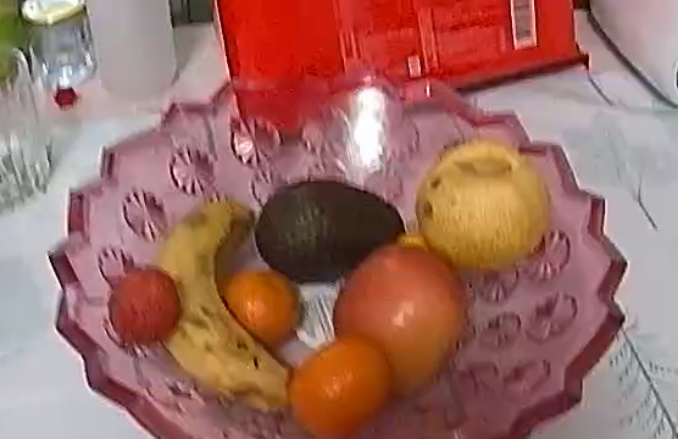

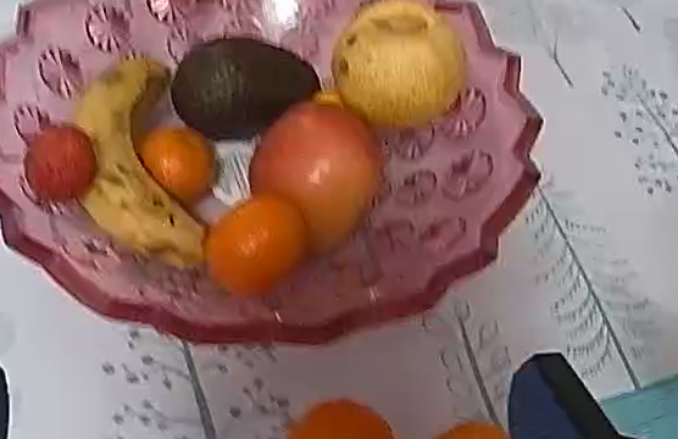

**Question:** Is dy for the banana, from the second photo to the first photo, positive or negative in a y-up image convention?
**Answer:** Negative

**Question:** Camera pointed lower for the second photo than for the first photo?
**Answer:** Yes

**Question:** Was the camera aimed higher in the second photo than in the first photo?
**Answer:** No

